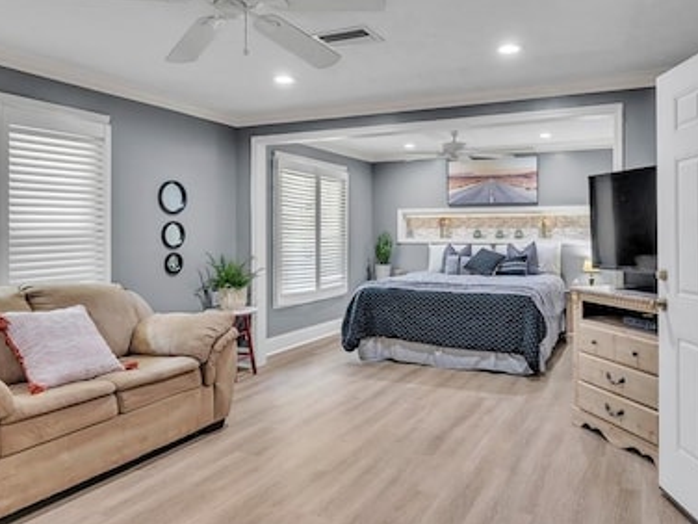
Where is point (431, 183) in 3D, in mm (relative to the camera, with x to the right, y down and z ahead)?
(1227, -1155, 7963)

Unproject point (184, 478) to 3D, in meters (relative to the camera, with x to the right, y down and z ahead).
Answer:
(-0.84, 1.13, 3.06)

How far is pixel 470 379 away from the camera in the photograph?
481 centimetres

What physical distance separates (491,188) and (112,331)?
17.5 ft

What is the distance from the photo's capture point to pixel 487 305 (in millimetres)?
5004

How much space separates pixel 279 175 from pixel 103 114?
7.20ft

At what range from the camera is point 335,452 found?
3326 mm

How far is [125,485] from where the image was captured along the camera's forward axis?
3.00 m

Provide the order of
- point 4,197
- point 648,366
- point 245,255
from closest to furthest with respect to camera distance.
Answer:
point 648,366, point 4,197, point 245,255

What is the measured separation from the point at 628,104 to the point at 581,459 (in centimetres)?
258

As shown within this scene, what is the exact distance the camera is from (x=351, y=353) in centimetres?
610

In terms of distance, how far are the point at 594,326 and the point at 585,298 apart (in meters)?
0.19

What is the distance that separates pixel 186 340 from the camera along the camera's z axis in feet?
12.0

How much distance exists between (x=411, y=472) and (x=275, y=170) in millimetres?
4019

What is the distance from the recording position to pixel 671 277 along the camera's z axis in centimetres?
241

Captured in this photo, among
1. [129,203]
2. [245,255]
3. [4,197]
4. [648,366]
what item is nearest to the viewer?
[648,366]

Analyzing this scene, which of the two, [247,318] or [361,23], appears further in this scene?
[247,318]

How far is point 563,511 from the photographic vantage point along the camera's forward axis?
2.49m

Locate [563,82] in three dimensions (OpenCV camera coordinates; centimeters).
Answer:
(165, -138, 406)

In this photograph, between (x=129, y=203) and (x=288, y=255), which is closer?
(x=129, y=203)

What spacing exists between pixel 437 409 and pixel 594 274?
2732 millimetres

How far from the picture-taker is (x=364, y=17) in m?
2.96

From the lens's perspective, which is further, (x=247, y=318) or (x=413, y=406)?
(x=247, y=318)
